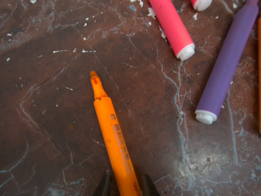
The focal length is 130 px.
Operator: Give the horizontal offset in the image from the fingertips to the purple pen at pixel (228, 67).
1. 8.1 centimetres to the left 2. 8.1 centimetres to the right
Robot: 2.
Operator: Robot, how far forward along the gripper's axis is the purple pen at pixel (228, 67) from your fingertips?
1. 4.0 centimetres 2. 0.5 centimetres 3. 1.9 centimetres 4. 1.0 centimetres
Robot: 1.
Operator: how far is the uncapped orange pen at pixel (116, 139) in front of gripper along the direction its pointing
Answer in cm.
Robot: 1.6 centimetres
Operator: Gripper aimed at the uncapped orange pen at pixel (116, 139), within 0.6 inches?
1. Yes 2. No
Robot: 2.
